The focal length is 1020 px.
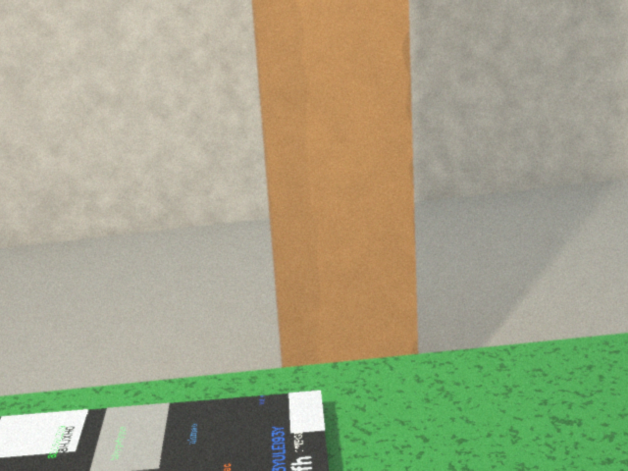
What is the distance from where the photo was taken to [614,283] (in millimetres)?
2873

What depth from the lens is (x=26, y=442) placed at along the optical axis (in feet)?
1.87

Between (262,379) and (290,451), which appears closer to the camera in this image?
(290,451)

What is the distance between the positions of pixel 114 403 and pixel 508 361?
245mm

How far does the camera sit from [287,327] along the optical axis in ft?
7.00

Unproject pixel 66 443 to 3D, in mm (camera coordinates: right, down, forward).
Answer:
(-136, 114, 566)

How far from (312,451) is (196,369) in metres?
2.05

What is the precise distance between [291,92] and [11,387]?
43.88 inches

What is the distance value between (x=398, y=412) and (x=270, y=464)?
9.5 centimetres

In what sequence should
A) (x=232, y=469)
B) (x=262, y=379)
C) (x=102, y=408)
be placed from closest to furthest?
1. (x=232, y=469)
2. (x=102, y=408)
3. (x=262, y=379)

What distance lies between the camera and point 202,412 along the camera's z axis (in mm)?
587

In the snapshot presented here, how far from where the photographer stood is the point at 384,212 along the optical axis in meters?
2.06

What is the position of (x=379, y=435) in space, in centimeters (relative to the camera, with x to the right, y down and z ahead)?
(3.7, 11.2, 57.3)

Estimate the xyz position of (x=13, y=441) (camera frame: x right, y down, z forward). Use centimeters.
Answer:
(-16.6, 11.4, 57.2)

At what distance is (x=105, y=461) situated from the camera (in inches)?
21.52

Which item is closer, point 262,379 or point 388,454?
point 388,454

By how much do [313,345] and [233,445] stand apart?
1.61m

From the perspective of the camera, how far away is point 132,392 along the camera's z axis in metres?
0.64

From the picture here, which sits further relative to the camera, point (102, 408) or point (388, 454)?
point (102, 408)

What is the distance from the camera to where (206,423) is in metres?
0.58

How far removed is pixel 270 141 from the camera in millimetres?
1986

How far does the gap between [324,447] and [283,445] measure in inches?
0.88

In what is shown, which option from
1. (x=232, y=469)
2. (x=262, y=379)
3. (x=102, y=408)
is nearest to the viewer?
(x=232, y=469)
